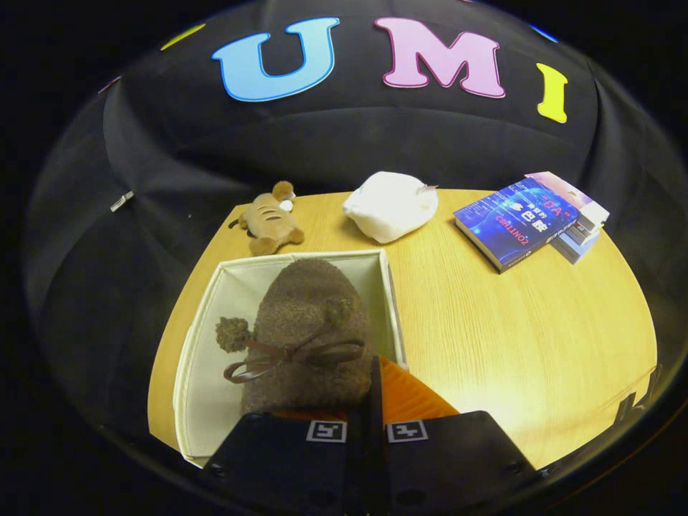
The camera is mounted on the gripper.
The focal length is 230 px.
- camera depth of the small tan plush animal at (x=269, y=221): 18.7 in
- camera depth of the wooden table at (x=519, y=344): 10.2 in
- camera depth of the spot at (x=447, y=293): 13.8 in
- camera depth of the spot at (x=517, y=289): 12.8 in
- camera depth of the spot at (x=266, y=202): 20.7 in
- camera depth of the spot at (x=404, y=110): 18.1 in
